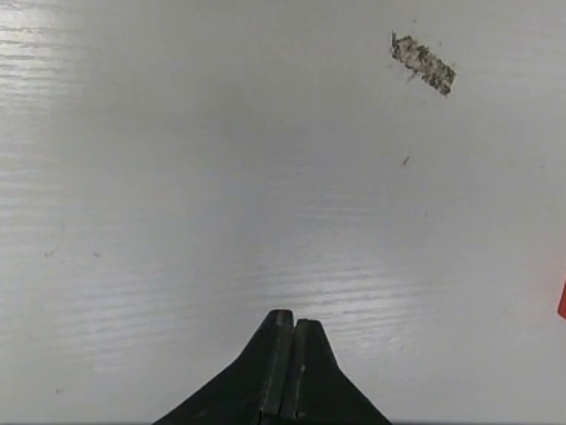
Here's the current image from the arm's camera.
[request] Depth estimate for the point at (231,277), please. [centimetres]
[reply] 23.0
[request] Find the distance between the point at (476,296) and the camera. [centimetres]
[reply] 26.5
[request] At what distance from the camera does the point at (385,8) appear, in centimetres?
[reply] 21.6
